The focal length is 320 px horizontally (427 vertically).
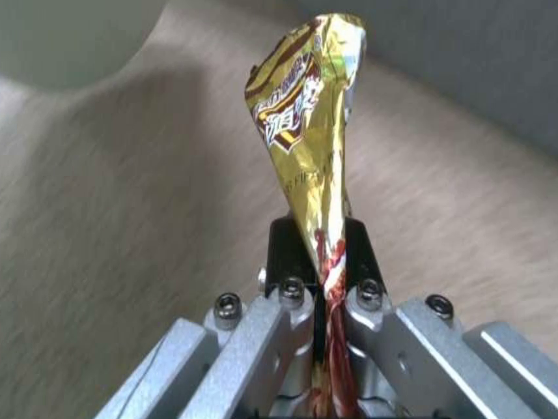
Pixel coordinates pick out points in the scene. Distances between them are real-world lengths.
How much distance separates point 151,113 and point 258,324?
0.200 meters

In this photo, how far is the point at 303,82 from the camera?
115mm

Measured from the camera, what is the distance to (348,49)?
112 mm

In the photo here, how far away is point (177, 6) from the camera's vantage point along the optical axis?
0.966 feet

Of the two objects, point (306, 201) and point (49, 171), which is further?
point (49, 171)

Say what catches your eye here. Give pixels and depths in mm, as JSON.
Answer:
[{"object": "wrapper", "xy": [308, 117], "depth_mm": 112}]

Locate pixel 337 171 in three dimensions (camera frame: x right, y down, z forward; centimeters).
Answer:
(2.0, -1.0, 10.7)

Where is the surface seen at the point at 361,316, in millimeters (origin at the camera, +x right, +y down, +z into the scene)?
(24, 23, 92)

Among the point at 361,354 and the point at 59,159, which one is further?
the point at 59,159

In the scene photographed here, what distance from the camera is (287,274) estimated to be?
0.106 meters

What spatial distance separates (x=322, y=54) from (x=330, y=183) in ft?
0.116

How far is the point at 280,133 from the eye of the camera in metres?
0.115

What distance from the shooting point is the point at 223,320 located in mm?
90

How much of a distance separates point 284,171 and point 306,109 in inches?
0.71

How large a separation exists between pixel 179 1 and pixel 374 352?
0.970 ft

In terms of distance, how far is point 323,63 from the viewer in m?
0.112

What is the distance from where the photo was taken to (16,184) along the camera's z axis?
0.736ft

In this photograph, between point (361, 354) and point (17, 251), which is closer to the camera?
point (361, 354)
